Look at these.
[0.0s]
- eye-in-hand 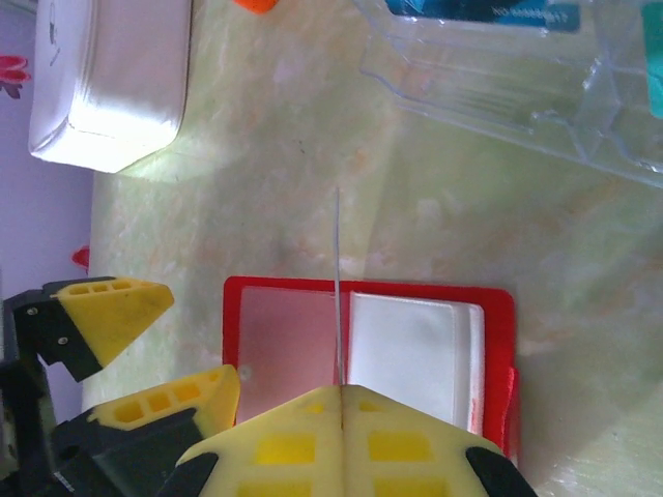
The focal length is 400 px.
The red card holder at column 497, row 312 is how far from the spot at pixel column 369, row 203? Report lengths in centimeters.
8.9

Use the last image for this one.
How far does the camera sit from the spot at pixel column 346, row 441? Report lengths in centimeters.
6.7

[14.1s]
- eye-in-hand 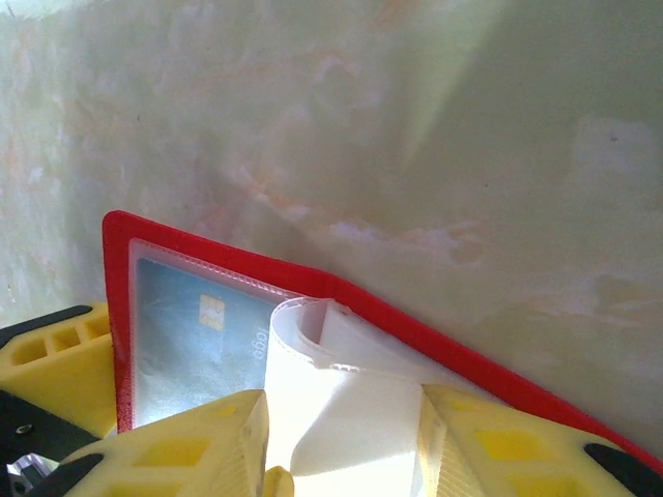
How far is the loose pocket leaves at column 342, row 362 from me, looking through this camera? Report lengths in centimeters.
10.1

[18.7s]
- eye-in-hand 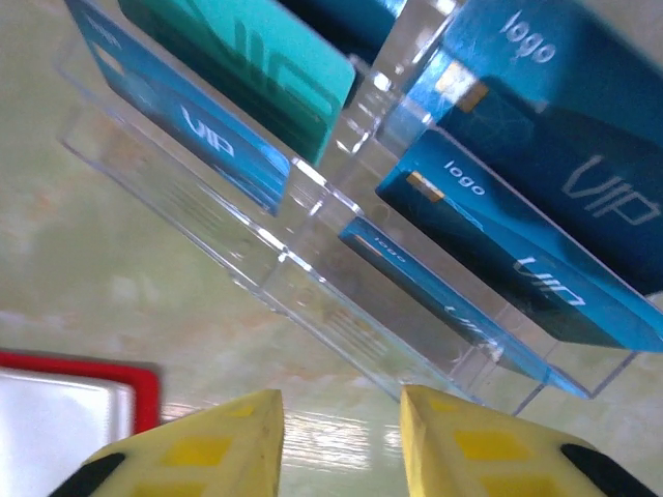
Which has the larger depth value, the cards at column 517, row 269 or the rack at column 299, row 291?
rack

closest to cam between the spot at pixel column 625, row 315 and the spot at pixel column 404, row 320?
spot at pixel column 625, row 315

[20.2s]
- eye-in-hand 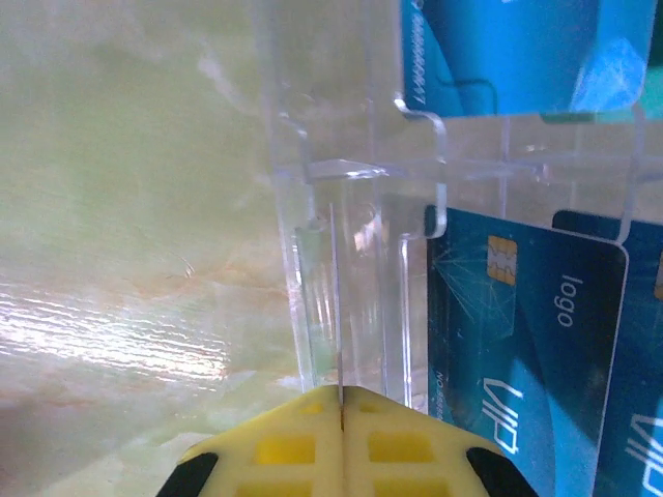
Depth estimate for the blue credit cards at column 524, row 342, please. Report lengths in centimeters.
9.9

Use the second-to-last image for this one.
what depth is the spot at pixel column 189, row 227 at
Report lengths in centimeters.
19.0

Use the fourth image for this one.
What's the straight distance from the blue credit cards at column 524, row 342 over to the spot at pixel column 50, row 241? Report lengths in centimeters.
13.5

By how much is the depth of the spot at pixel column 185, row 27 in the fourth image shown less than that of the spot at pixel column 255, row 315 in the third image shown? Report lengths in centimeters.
8.2

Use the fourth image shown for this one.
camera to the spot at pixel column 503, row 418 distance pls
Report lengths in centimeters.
10.9

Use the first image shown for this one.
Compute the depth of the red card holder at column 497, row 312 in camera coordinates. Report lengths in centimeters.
16.0

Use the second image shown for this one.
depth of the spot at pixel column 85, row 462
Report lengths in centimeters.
6.2

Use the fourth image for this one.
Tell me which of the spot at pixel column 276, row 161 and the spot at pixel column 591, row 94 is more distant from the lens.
spot at pixel column 276, row 161

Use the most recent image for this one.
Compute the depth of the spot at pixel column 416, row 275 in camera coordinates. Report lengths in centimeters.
13.9

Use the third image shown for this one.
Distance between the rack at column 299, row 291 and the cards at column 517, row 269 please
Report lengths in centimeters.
10.2

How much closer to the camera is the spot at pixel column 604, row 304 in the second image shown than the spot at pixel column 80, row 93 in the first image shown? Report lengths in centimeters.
26.3

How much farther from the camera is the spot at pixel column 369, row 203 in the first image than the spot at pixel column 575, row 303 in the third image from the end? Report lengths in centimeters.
13.8

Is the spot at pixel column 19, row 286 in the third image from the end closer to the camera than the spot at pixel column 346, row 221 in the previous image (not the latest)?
no

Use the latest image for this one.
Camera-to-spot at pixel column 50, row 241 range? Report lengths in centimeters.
11.9

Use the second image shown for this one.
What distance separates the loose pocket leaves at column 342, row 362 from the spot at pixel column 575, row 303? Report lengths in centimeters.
5.4

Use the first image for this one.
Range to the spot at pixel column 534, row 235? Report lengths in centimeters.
15.5

